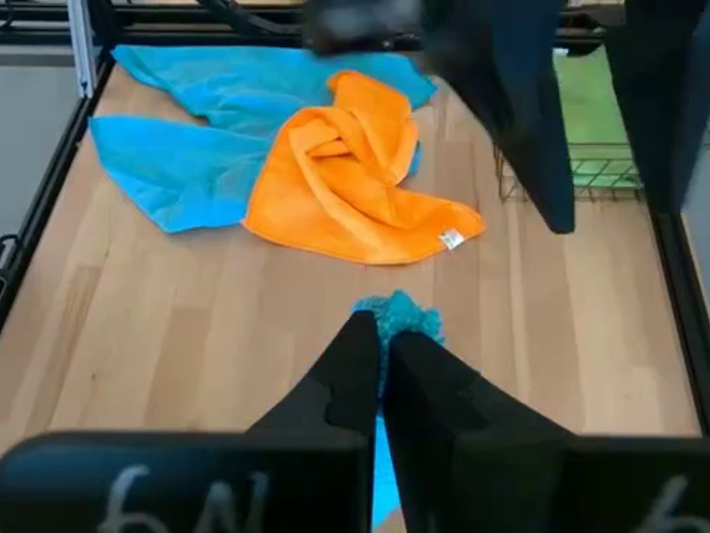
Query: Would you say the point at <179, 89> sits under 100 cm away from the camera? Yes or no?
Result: yes
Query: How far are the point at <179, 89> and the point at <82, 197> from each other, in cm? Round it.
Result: 20
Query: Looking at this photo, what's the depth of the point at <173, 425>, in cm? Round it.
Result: 46
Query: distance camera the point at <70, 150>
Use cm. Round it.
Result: 62
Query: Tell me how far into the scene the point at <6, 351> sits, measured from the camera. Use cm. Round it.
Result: 49
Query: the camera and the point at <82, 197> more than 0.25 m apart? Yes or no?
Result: yes
